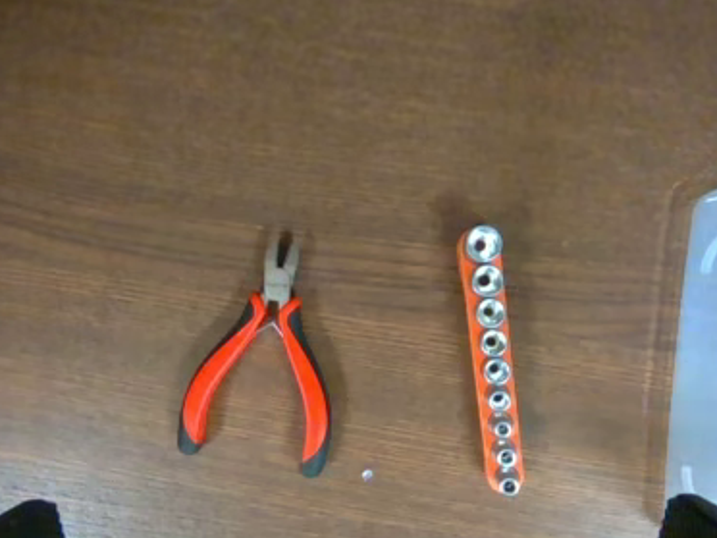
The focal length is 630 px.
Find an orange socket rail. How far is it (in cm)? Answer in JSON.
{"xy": [482, 276], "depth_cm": 27.7}
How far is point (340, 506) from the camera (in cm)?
29.8
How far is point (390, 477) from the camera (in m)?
0.297
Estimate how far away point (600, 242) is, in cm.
29.0
